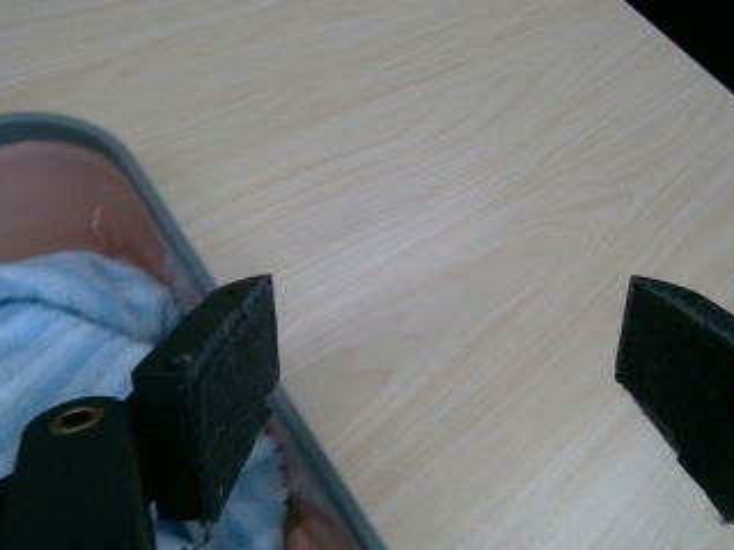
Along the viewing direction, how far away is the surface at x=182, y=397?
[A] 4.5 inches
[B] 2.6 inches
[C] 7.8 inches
B
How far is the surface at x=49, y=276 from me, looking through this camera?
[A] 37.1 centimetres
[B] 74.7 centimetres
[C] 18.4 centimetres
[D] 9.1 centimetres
C
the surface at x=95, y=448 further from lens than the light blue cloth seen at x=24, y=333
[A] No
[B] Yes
A
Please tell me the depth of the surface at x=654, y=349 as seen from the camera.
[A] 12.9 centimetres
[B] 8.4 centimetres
B
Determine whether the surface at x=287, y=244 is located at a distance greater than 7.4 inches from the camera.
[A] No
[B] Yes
B
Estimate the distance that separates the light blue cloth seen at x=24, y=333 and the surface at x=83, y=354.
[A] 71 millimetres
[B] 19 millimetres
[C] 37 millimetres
B
